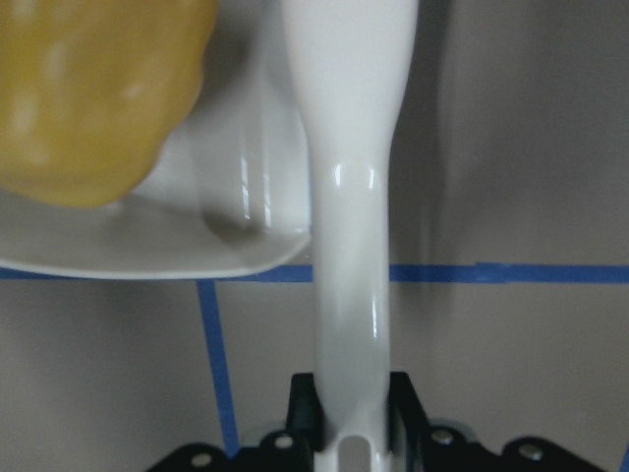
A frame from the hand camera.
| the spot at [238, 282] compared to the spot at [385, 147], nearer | The spot at [385, 147] |
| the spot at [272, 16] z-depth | 0.182 metres |
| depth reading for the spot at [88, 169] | 0.139 metres |
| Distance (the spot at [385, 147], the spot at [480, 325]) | 0.139 metres |
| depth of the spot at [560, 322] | 0.231 metres |
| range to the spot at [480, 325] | 0.236 metres |
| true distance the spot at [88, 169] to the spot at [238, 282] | 0.114 metres |
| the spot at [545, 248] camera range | 0.215 metres |
